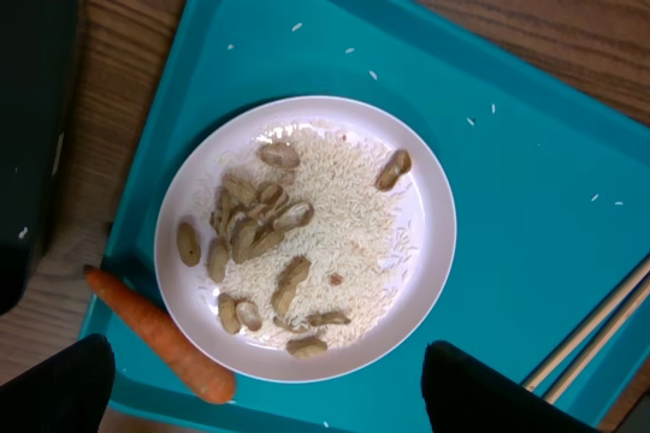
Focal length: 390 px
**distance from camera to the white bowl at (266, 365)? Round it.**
~26 centimetres

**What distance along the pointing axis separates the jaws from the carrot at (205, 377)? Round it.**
~11 centimetres

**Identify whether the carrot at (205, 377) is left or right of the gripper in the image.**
Left

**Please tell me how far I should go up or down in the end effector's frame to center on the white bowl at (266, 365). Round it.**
13 centimetres down

